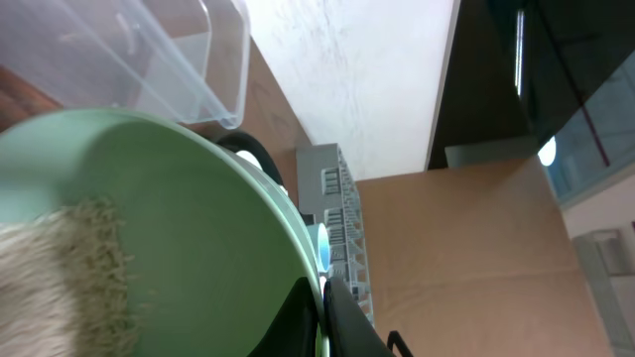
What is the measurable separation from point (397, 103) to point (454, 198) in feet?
1.817

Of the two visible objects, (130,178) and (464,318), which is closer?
(130,178)

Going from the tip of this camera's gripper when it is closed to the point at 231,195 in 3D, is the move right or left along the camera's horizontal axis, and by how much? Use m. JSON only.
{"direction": "left", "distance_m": 0.031}

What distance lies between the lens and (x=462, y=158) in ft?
4.044

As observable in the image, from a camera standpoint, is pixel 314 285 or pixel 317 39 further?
pixel 317 39

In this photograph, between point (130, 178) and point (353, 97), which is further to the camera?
point (353, 97)

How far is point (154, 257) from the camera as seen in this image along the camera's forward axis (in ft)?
0.432

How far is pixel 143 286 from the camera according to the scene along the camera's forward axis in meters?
0.133

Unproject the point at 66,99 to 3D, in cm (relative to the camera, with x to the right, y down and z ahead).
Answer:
(-15.9, -5.0, 20.0)

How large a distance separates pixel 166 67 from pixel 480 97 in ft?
3.398

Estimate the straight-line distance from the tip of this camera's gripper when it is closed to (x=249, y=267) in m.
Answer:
0.039

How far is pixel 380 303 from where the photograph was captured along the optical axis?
1126 mm

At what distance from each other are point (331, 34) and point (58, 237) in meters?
0.560

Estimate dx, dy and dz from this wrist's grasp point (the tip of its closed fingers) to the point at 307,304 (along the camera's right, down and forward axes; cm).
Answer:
(-0.2, -0.5, -2.1)

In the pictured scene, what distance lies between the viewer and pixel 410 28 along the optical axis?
23.08 inches

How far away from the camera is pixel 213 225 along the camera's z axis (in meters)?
0.125

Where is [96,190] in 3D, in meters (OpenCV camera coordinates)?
(-0.084, 0.004, 0.119)

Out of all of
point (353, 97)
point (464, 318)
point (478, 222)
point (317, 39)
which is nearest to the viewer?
point (317, 39)

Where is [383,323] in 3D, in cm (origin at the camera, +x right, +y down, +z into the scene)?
(21.8, 49.7, 110.1)

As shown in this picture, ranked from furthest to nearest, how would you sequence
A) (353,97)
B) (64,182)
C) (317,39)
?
(353,97) > (317,39) > (64,182)

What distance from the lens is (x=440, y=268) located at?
3.693ft

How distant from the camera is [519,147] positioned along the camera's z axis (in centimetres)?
119.8

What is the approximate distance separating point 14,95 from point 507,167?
132.6 cm

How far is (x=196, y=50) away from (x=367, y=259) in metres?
1.038

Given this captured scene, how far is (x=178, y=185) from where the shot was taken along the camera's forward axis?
0.122 m

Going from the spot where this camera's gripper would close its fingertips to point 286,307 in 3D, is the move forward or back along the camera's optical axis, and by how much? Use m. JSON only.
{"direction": "back", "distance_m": 0.024}
